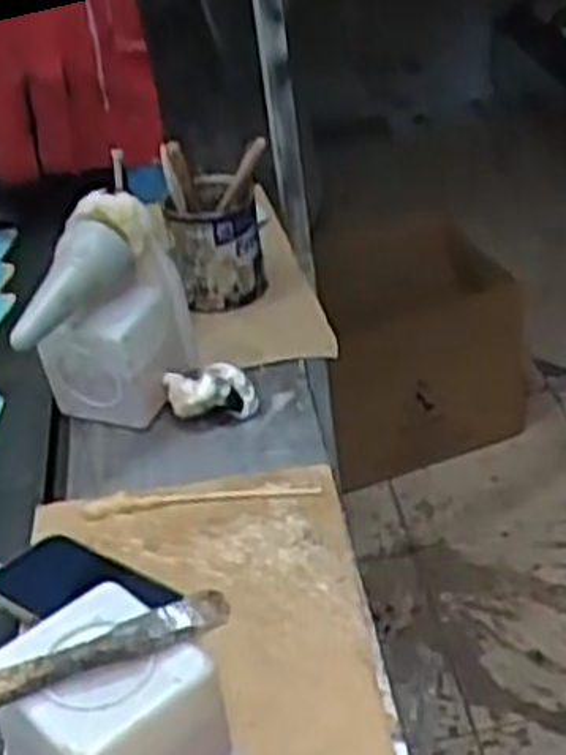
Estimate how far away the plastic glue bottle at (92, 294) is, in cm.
96.8
